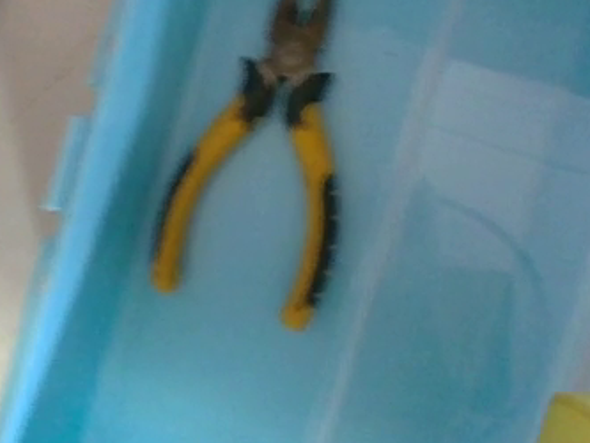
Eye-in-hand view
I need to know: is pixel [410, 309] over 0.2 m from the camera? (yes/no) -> Yes
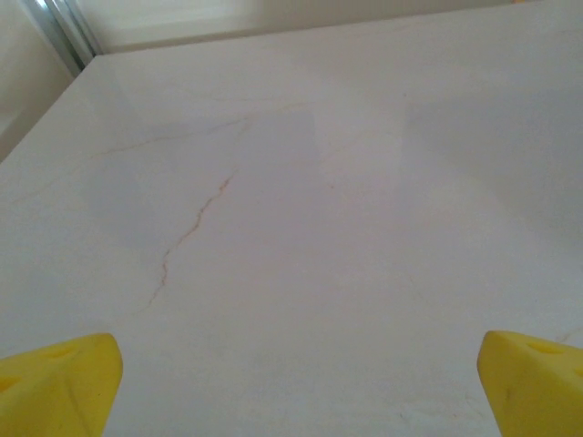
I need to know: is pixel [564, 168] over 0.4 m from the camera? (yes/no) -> No
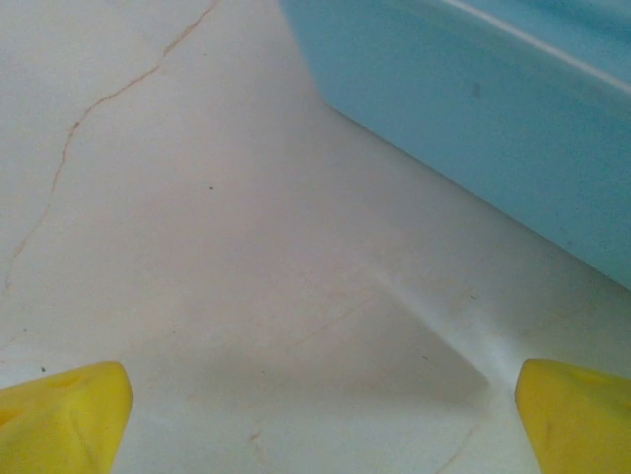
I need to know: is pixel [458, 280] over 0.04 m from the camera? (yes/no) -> Yes
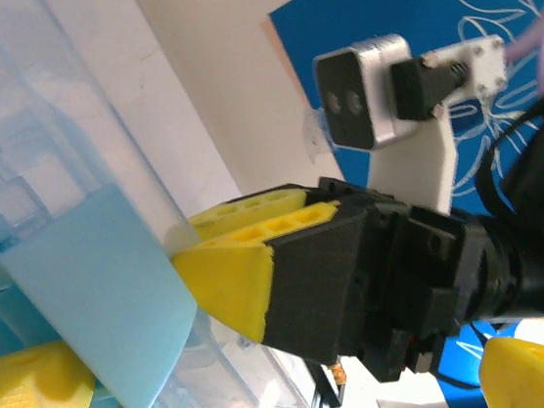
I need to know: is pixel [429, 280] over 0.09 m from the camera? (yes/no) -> Yes
